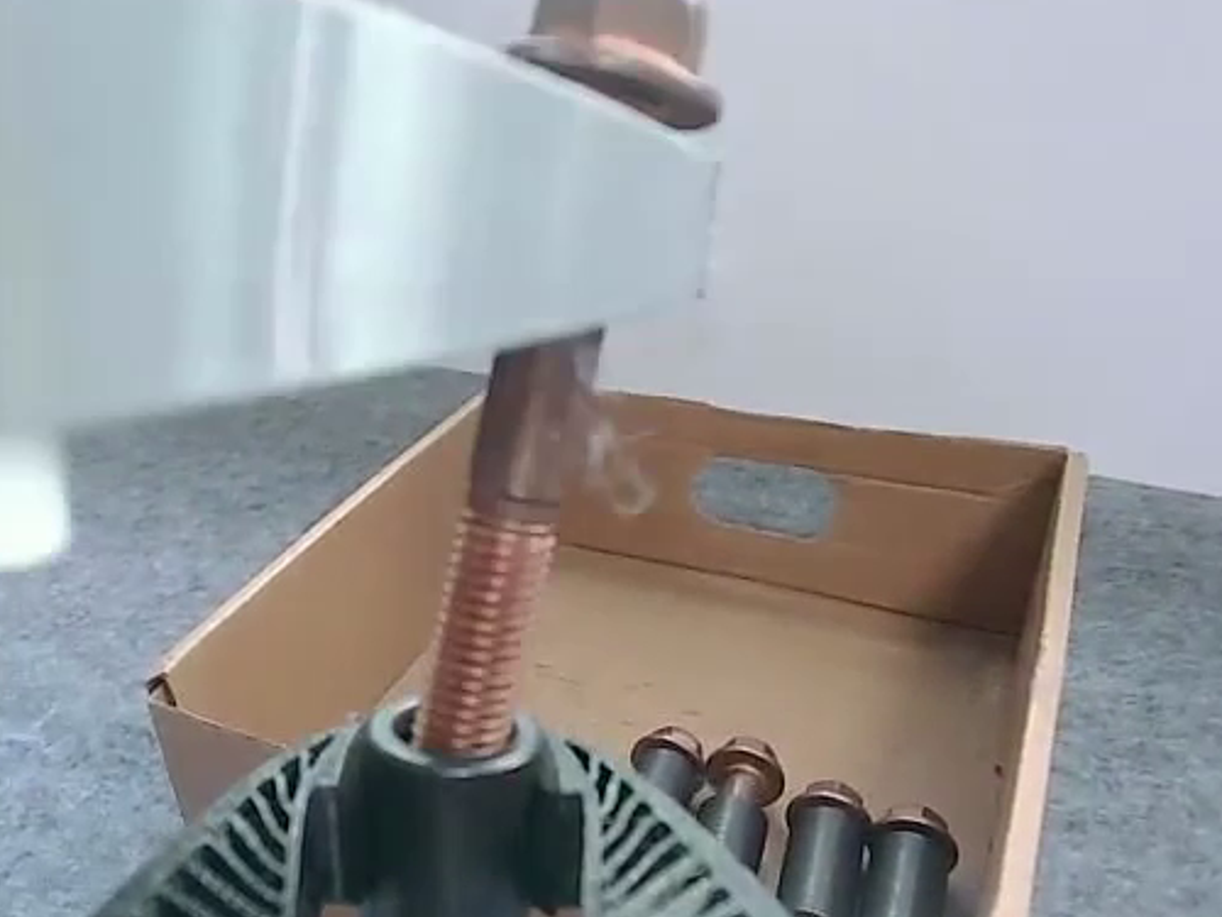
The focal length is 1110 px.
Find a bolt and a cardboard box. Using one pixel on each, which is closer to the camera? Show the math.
Bolt: pixel (665, 754), depth ≈ 27.6 cm
Cardboard box: pixel (888, 649), depth ≈ 33.9 cm
Comparison: 27.6 < 33.9
Closer to the camera: bolt
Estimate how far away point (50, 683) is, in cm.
35.3
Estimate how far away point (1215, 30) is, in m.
0.349
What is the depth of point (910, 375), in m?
0.443
